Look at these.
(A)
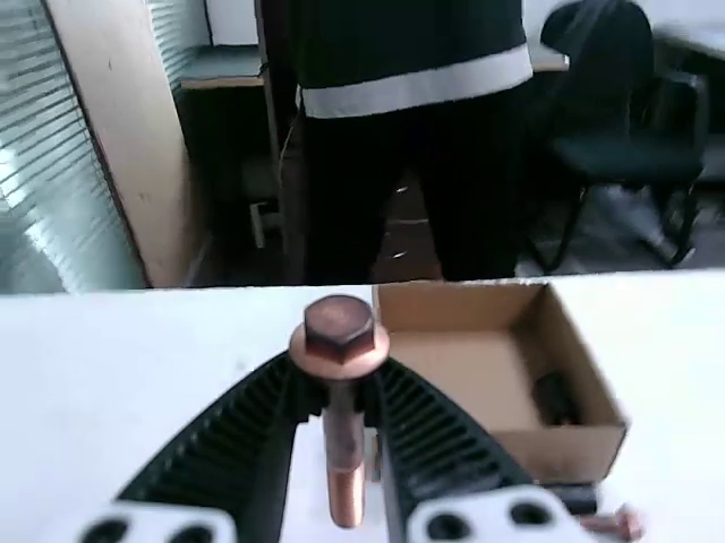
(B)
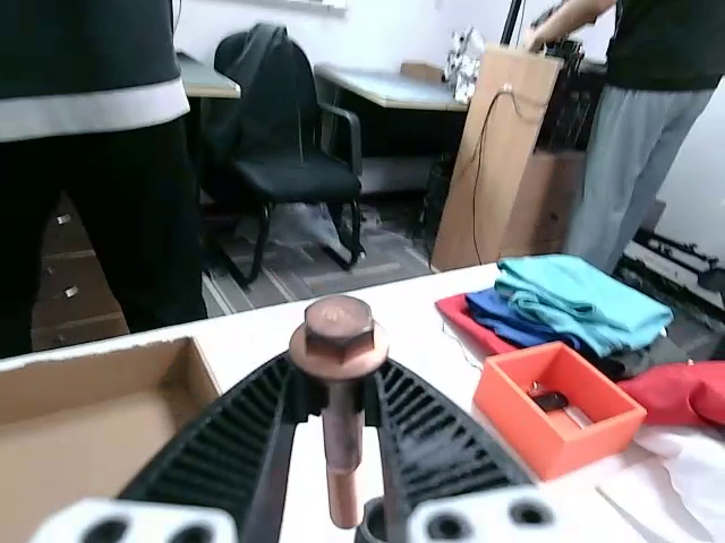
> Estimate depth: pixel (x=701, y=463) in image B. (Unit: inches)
15.7 inches
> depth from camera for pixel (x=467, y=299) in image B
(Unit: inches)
24.0 inches
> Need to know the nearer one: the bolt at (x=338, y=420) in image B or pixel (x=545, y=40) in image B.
The bolt at (x=338, y=420) in image B
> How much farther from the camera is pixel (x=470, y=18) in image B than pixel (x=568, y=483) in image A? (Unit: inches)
80.7 inches
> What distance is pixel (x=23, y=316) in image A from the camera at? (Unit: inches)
19.0 inches
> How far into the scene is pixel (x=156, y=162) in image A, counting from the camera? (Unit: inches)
44.5 inches
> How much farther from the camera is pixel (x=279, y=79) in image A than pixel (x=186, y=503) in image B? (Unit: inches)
35.9 inches
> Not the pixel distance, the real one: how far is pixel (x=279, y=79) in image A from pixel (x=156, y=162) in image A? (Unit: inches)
13.7 inches
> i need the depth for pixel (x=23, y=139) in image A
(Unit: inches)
30.2 inches
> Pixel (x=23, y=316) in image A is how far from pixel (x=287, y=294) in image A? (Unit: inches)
9.7 inches
